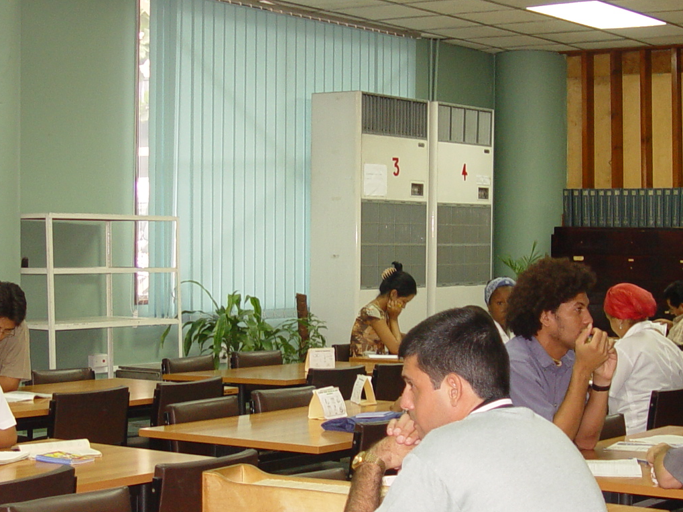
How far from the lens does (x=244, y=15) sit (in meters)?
9.41

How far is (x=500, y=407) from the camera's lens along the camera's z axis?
8.35ft

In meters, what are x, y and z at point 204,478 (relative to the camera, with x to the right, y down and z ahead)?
(-0.35, 0.57, 3.29)

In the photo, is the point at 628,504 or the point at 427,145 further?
the point at 427,145

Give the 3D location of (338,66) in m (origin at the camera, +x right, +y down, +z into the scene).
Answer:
(-0.03, -1.50, 10.32)

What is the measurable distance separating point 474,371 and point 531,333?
6.26 feet

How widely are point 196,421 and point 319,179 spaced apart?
15.5 feet

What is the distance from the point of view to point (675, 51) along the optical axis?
11394 millimetres

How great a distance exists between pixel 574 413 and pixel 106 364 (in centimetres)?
421

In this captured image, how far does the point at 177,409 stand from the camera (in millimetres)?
5225

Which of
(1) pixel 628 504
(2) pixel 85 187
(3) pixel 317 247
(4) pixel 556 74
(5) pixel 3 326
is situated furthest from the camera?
(4) pixel 556 74

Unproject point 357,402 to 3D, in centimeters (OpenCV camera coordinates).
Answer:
(7, 64, 562)

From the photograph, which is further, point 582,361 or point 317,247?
point 317,247

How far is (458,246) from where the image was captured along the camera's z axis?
10.9m

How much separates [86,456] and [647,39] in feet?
26.0

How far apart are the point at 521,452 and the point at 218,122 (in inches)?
279

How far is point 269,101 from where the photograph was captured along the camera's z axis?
9647mm

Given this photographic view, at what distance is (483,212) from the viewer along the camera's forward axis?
11.2 metres

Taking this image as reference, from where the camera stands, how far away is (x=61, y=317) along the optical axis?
819 cm

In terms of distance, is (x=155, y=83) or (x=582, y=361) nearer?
(x=582, y=361)

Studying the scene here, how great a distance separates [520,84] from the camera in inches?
463

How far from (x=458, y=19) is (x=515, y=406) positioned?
7.87 metres

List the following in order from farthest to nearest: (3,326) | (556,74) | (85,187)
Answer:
(556,74)
(85,187)
(3,326)
